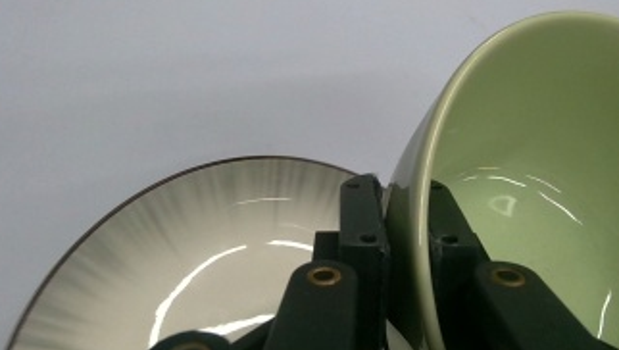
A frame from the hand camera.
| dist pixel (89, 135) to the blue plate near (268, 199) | No blue plate in this image. |
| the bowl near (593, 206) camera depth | 157 millimeters. |
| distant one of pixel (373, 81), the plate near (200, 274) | Pixel (373, 81). |
